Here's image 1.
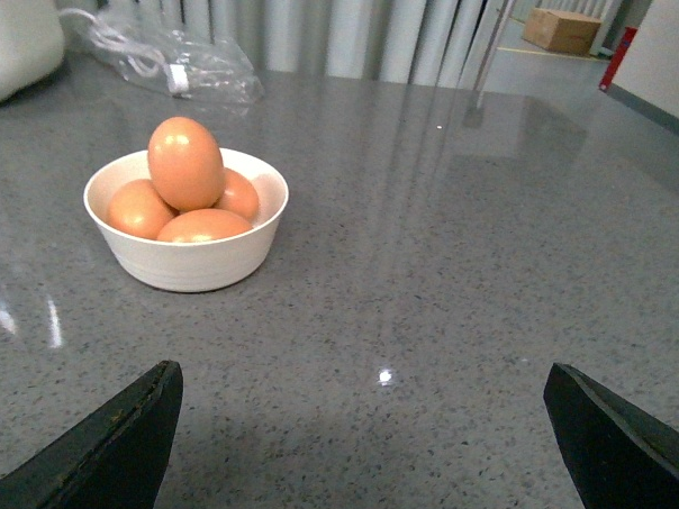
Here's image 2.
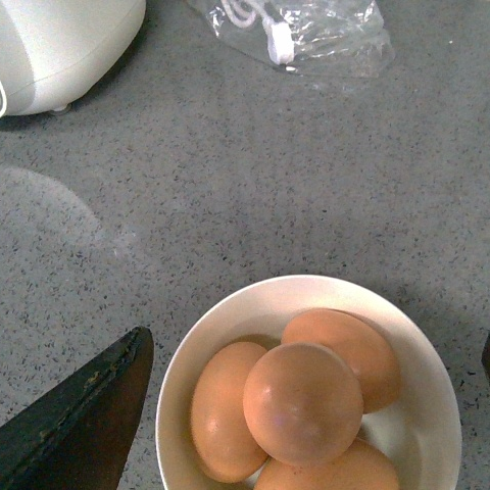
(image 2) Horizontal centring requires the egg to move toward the left.
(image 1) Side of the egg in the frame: left.
